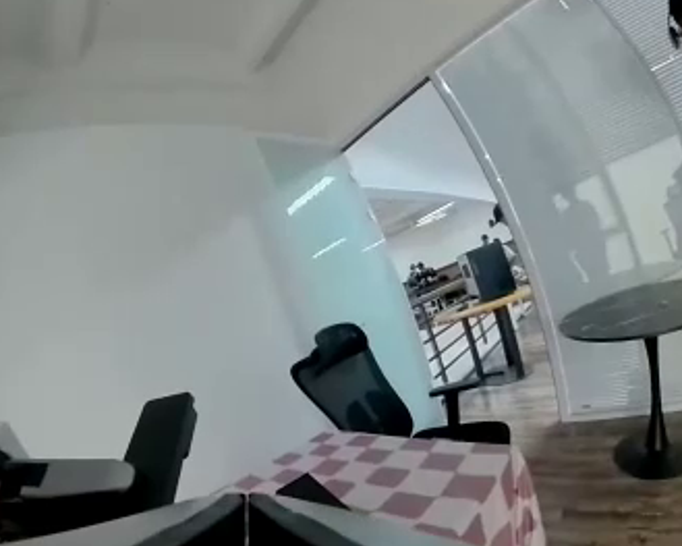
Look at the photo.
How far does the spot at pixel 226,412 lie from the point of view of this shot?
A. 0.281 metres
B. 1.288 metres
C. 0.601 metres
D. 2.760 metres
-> B
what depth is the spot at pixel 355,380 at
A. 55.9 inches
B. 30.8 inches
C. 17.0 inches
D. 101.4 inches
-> A
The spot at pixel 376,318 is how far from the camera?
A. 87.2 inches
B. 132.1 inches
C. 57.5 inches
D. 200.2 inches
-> A
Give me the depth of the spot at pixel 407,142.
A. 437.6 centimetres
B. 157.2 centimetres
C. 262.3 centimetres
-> C
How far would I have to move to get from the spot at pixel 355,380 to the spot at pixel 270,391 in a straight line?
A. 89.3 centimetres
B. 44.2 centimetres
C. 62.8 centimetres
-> B
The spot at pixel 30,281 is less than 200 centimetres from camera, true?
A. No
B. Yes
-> B
